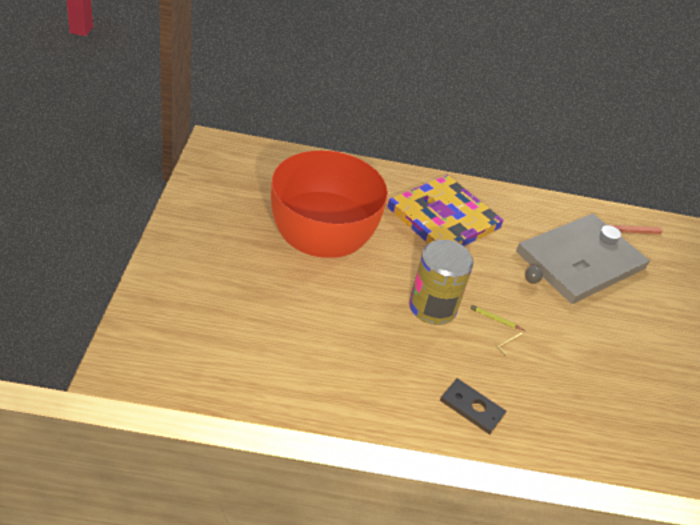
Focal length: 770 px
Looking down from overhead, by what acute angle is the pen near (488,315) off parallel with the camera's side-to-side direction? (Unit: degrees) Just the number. 26
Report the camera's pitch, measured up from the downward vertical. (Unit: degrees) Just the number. 46
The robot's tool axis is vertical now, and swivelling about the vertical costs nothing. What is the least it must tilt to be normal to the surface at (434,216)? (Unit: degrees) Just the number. 0
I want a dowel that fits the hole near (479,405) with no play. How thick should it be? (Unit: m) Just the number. 0.02
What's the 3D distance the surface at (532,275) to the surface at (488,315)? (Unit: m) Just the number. 0.11
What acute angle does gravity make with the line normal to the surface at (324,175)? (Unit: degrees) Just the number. 79
